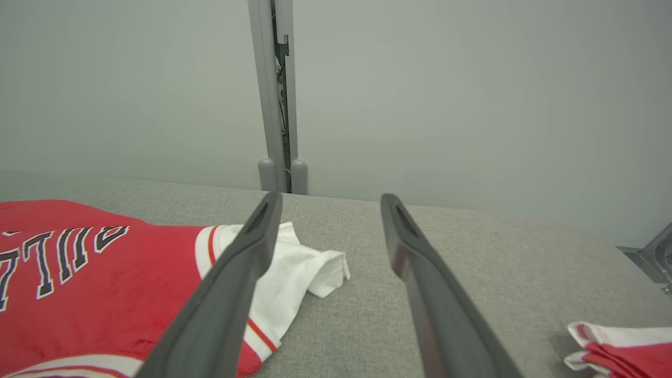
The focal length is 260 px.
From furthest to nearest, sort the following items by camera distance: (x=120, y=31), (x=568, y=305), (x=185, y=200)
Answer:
(x=120, y=31) → (x=185, y=200) → (x=568, y=305)

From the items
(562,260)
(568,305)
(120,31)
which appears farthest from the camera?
(120,31)

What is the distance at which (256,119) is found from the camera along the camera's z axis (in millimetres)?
553

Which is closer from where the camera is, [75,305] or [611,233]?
[75,305]

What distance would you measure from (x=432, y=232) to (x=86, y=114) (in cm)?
76.2

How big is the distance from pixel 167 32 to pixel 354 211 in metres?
0.475

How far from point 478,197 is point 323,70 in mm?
469

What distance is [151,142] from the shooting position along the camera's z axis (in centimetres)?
59.7

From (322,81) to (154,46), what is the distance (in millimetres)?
324

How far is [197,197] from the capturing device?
334mm

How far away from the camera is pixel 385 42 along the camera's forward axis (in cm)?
45.5

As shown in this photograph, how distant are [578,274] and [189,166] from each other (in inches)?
28.75

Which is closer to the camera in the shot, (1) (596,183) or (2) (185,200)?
(2) (185,200)

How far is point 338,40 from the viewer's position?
46.0 cm

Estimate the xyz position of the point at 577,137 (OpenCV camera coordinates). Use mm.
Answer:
(510, -102, 522)

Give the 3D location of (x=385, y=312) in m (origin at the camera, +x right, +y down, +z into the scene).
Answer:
(0.040, 0.100, 0.203)

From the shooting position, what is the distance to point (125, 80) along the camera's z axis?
0.513m

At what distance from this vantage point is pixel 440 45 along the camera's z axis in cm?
45.1

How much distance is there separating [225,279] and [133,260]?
181 mm

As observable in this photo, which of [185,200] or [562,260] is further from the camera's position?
[185,200]

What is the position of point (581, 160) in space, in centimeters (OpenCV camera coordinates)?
(54.7, -5.6, 55.1)

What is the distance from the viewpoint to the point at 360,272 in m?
0.233

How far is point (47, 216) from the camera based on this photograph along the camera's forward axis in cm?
25.8
